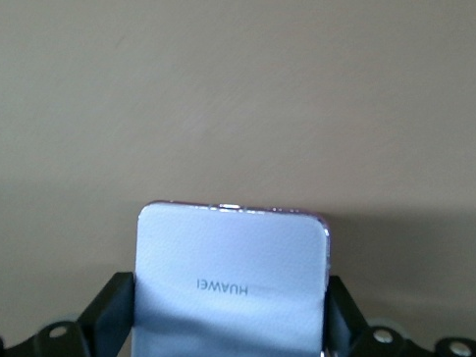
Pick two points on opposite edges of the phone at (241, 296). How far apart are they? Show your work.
True size ≈ 6.9 cm
Edges: (135, 291), (324, 301)
Size in pixels = √((324 - 135)² + (301 - 291)²) = 189 px
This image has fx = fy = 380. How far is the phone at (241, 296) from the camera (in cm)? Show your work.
Distance from the camera = focal length × true size / size in pixels = 380 × 6.9 / 189 = 13.9 cm
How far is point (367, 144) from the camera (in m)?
0.16
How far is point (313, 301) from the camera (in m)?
0.13
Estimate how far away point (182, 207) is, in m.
0.14
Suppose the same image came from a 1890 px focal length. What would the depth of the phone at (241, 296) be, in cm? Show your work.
Distance from the camera = focal length × true size / size in pixels = 1890 × 6.9 / 189 = 69.0 cm
